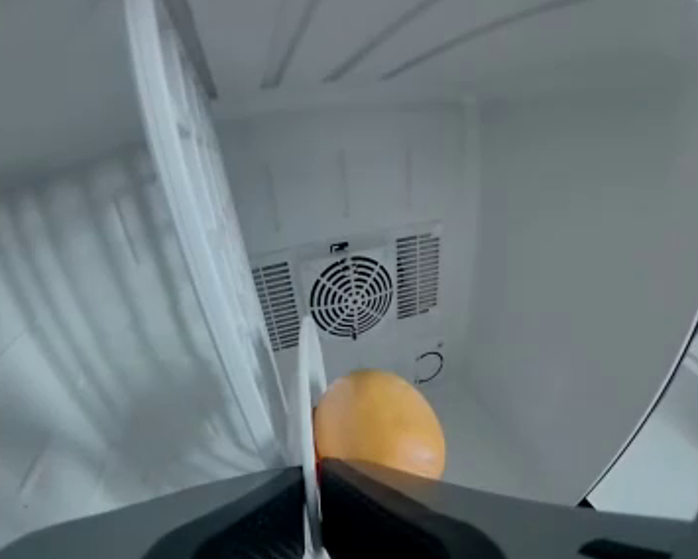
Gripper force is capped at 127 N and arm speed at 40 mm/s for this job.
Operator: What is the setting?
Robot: It is the inside of a white, fridge-like compartment with vents on the back wall.
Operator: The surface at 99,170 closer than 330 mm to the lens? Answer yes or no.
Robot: yes
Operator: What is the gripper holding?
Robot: A thin white object, seen edge-on
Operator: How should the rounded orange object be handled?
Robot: Gently, without squeezing or knocking it
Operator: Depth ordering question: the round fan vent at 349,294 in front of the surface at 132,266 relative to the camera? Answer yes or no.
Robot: no
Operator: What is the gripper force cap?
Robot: 127 N
